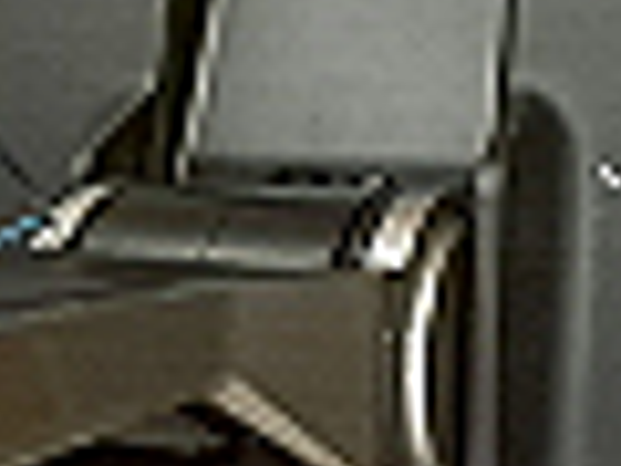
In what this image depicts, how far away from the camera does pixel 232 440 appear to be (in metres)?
0.299

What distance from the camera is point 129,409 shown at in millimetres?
233

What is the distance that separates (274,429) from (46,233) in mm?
154

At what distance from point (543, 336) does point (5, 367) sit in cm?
23.6

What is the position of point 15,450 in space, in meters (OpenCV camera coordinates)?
(-0.058, 0.043, 0.208)

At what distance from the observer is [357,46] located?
49.2cm

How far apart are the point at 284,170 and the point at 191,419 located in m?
0.224

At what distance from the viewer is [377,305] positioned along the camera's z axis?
0.325m

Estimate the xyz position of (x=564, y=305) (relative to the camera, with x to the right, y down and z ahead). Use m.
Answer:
(0.105, 0.031, 0.381)

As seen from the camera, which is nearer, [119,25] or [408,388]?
[408,388]

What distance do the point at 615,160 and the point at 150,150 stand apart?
25.3cm

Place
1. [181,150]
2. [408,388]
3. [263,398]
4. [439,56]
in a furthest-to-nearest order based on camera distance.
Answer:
1. [181,150]
2. [439,56]
3. [408,388]
4. [263,398]

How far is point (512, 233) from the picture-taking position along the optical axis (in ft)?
1.253

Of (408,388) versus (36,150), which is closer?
(408,388)

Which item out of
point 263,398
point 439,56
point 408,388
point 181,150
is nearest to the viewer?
point 263,398

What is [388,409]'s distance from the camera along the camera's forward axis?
0.332 metres

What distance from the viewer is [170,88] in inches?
20.51

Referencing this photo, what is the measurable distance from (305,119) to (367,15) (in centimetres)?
6.4

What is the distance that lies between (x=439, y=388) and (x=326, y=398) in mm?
64

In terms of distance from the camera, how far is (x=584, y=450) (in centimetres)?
37.5

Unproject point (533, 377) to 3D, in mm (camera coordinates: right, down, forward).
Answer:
(91, 59, 380)

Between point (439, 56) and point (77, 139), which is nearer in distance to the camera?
point (439, 56)

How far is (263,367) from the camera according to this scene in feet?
0.935
